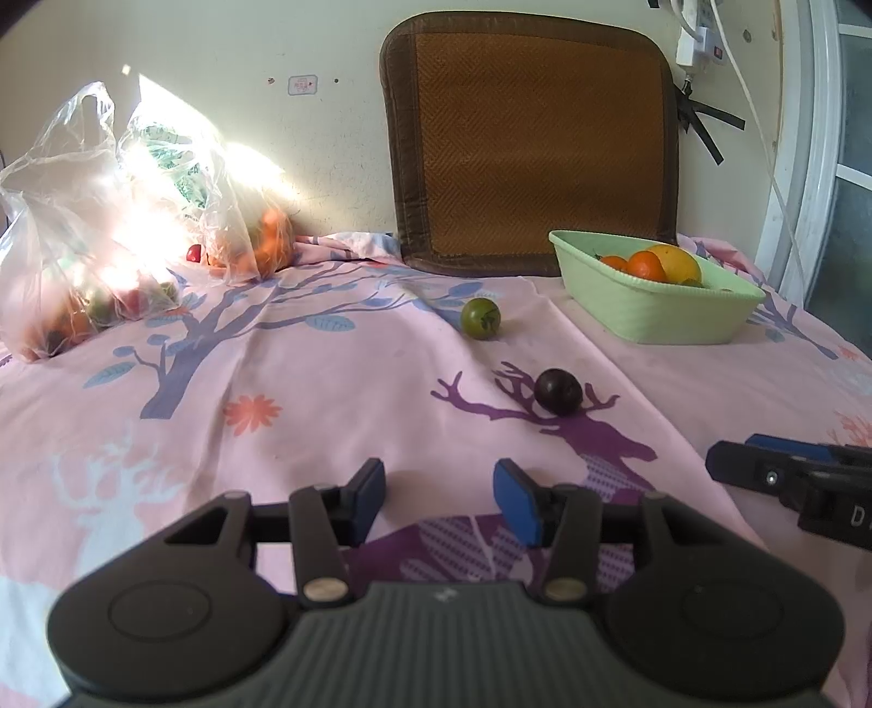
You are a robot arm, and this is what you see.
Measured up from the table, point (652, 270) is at 52 mm.
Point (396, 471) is 0 mm above the table.
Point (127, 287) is 29 mm above the table.
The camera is 128 mm above the table.
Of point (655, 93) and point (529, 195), point (529, 195) is lower.
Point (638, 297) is 39 mm above the table.
